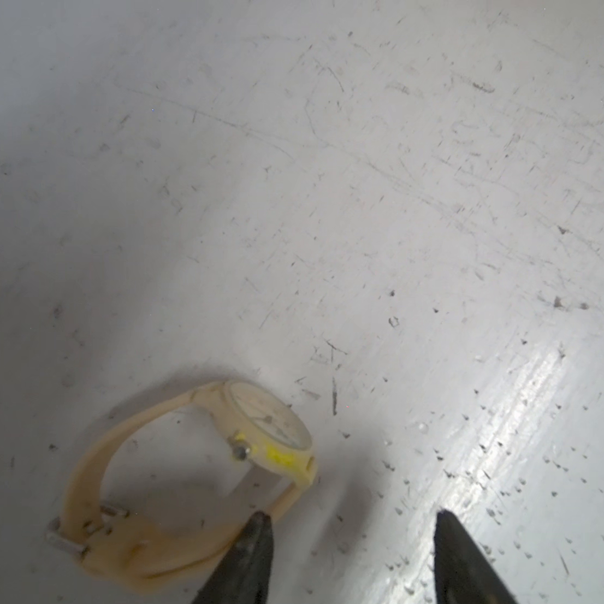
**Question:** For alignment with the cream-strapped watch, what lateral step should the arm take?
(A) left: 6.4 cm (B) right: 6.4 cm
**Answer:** A

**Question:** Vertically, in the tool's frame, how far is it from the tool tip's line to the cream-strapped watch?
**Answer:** Down: 1.3 cm

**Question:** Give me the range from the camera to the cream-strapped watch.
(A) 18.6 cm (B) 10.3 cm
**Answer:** B

